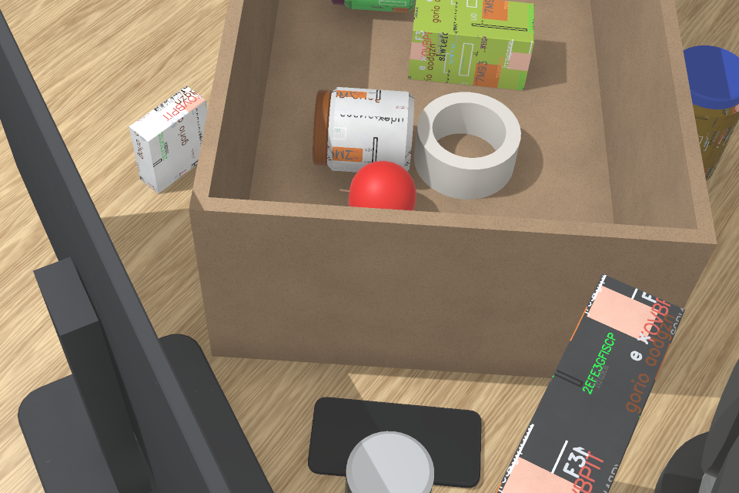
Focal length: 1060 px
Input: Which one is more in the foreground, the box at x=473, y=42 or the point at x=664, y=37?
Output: the point at x=664, y=37
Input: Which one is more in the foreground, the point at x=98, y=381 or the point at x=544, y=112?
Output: the point at x=98, y=381
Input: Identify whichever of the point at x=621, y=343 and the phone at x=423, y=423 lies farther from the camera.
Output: the phone at x=423, y=423
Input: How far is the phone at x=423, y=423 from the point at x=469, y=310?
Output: 11.7 cm
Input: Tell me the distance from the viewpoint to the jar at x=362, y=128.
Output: 104.4 cm
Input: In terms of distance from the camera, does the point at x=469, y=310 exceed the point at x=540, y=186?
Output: no
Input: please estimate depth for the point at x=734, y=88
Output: 102.0 cm
